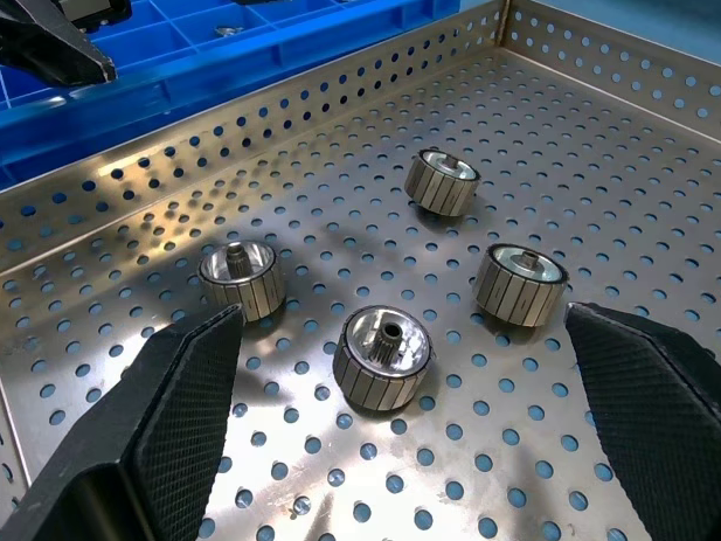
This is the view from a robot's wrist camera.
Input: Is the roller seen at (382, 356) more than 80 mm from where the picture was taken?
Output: yes
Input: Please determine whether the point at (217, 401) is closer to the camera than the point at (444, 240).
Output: yes
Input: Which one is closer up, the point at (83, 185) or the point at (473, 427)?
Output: the point at (473, 427)
